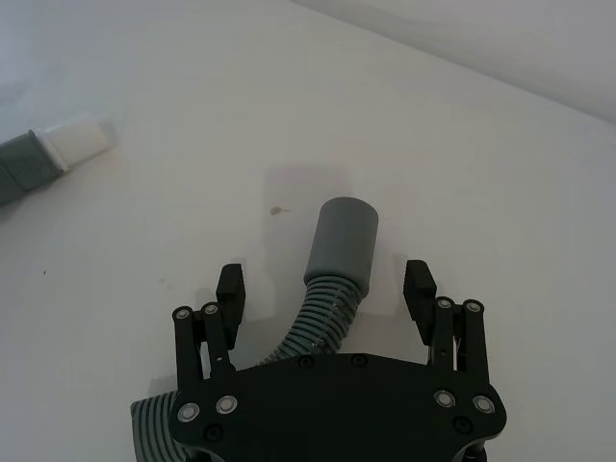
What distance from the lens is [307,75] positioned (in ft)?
0.90

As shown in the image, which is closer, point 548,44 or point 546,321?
point 546,321

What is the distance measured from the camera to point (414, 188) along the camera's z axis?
0.734 feet

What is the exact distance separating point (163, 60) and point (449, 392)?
0.29 m

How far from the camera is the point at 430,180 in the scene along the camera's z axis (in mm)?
227

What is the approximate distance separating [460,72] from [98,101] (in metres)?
0.26

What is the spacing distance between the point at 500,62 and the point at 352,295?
10.00 inches

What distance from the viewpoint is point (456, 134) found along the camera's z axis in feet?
0.82

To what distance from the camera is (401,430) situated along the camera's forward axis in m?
0.10

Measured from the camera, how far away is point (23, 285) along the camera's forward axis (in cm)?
18.2

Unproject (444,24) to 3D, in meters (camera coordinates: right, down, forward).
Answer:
(0.112, -0.167, 0.303)

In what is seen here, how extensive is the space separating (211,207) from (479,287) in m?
0.15

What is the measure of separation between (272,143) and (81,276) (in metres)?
0.13

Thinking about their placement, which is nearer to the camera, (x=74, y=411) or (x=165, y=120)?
(x=74, y=411)

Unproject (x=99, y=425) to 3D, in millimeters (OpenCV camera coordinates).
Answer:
(-82, 78, 150)

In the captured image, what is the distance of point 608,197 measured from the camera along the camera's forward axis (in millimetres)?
223

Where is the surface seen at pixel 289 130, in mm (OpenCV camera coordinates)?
(-11, -65, 244)

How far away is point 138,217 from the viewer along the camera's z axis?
206 millimetres

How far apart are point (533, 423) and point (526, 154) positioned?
162mm

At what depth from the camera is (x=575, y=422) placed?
161mm
